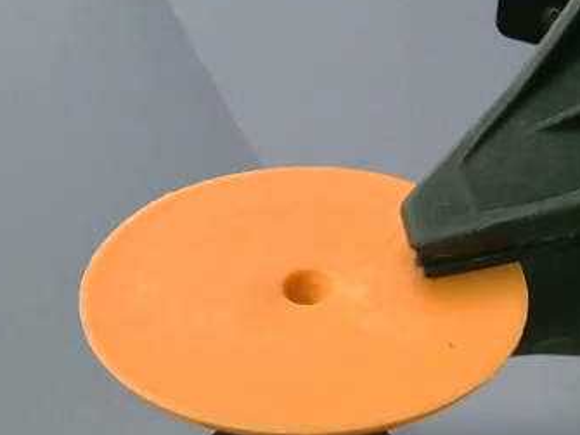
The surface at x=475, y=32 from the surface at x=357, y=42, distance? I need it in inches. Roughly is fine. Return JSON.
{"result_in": 5}

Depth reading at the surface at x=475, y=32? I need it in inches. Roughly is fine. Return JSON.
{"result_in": 24}

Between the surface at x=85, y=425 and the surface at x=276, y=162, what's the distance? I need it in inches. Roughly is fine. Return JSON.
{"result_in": 15}

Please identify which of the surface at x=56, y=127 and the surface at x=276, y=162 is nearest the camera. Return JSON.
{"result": "surface at x=56, y=127"}

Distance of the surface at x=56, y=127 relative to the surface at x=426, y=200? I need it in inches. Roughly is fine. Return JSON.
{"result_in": 24}

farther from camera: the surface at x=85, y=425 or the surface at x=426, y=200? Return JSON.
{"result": "surface at x=85, y=425"}

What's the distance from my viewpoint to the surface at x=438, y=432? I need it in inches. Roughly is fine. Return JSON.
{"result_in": 37}

